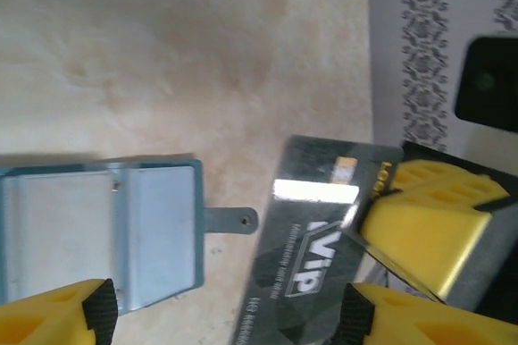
finger-to-dark VIP card at x=328, y=180 gap (mm): 47
